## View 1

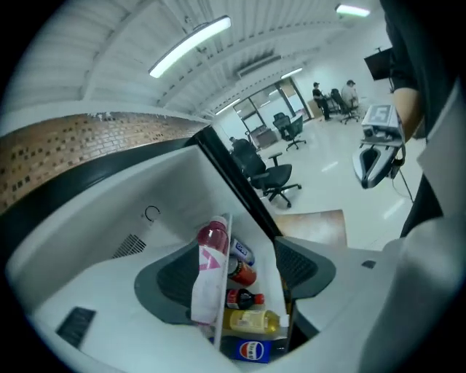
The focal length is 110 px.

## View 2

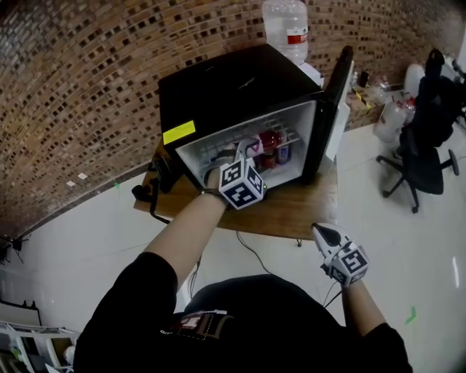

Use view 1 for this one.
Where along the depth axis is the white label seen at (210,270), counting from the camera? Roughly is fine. 136 millimeters
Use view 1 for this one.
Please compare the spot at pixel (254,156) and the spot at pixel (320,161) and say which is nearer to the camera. the spot at pixel (254,156)
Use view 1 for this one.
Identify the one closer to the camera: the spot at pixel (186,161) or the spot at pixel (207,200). the spot at pixel (186,161)
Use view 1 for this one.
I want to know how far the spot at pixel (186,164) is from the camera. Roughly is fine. 267 millimeters
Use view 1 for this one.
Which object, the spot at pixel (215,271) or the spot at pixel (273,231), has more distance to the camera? the spot at pixel (273,231)
